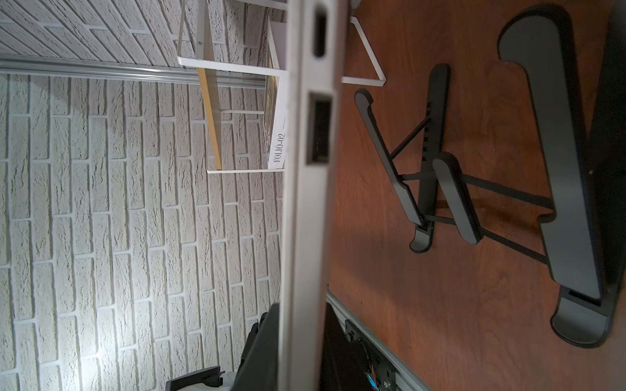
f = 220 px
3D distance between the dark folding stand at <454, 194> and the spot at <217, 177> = 0.699 m.
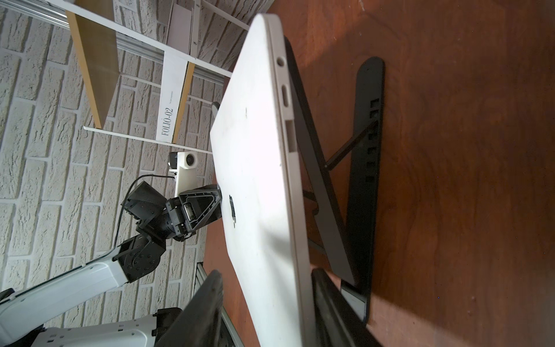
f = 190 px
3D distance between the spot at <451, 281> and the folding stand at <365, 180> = 0.095 m.
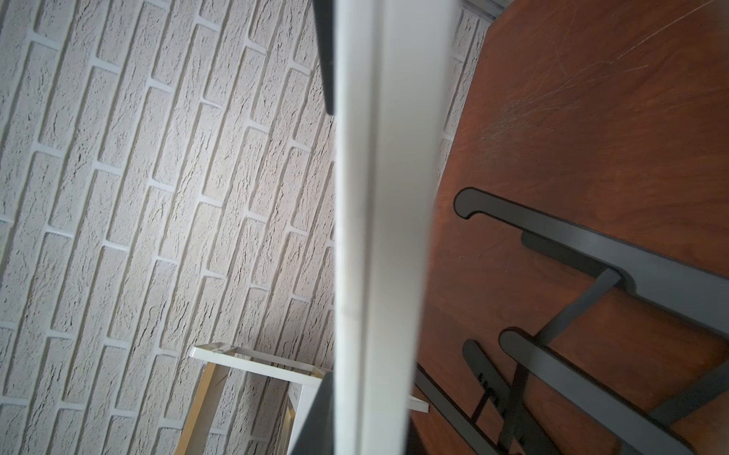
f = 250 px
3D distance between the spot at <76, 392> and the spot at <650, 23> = 1.056 m.
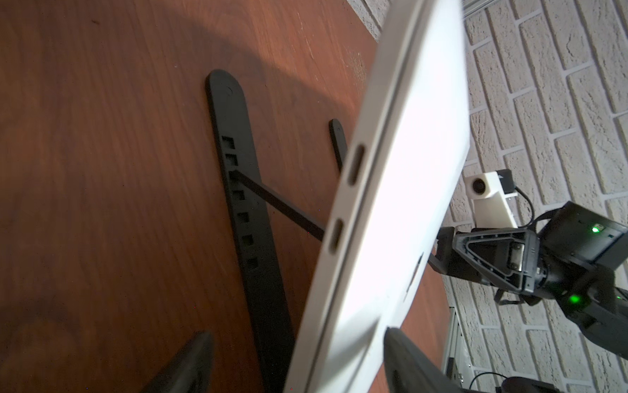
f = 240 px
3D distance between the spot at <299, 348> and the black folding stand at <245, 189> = 0.111 m.
